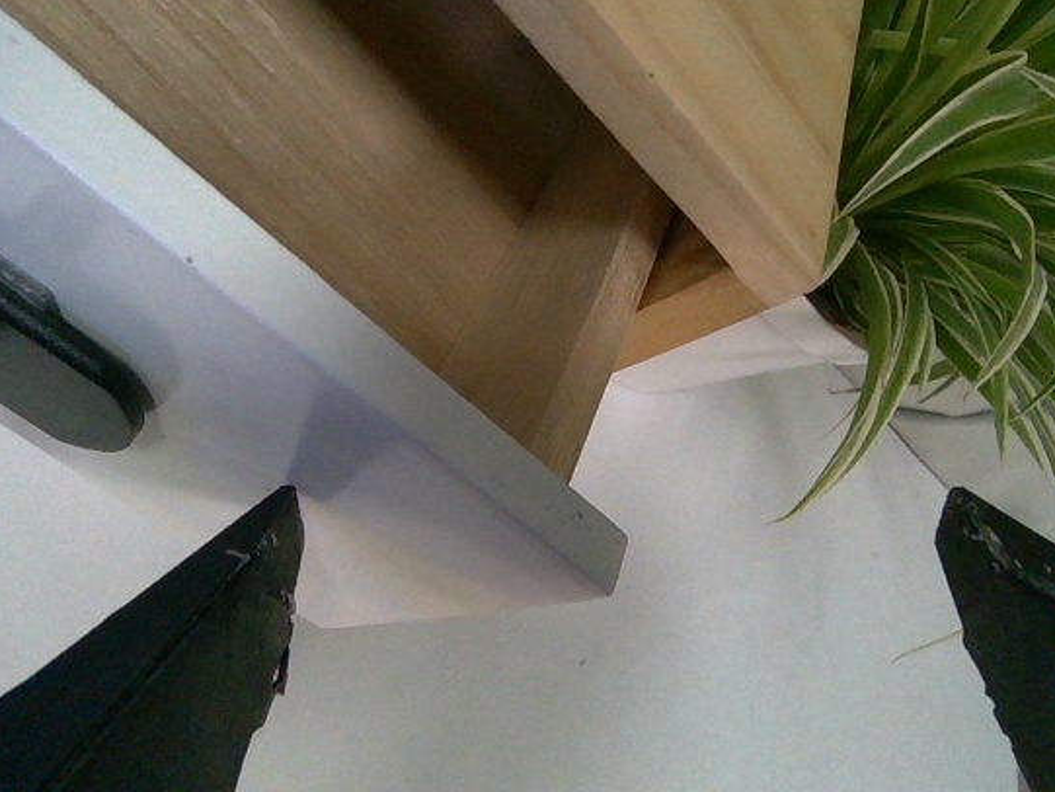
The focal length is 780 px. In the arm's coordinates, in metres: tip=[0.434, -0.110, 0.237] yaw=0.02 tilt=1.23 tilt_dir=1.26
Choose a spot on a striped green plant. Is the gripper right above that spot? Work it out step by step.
Striped green plant: pixel (1011, 149)
Spot straight below the gripper: (603, 507)
Offset right in the image ≈ 0.147 m
Offset up in the image ≈ 0.141 m
Image right, in the arm's axes = (cos(yaw), sin(yaw)) = (cos(0.02), sin(0.02)) = (1.000, 0.020)
Image up, in the arm's axes = (-sin(yaw), cos(yaw)) = (-0.020, 1.000)
Move = offset right × image right + offset up × image up = 0.147 × (1.000, 0.020) + 0.141 × (-0.020, 1.000) = (0.144, 0.144) m
Target = tip + move = (0.434, -0.110) + (0.144, 0.144) = (0.578, 0.034) m
Distance to move = √(0.144² + 0.144²) = 0.204 m
Lined up (within 0.02 m)? 0.204 ≥ 0.02, so no
